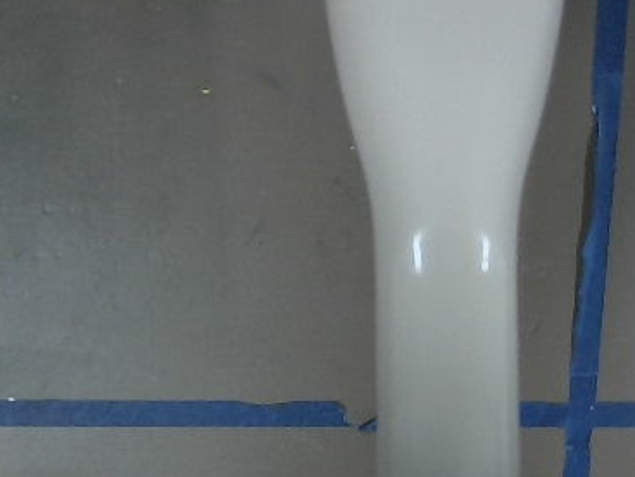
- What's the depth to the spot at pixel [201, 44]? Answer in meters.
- Close to 0.258 meters.
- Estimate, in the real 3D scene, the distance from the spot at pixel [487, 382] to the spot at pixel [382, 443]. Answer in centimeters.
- About 2.1 centimeters.
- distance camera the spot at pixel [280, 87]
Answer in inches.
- 10.2 inches or so.
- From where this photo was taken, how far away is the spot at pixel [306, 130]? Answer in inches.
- Somewhere near 10.3 inches.
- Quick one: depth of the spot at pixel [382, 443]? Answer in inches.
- 5.4 inches.
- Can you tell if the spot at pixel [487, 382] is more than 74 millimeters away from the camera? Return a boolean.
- True
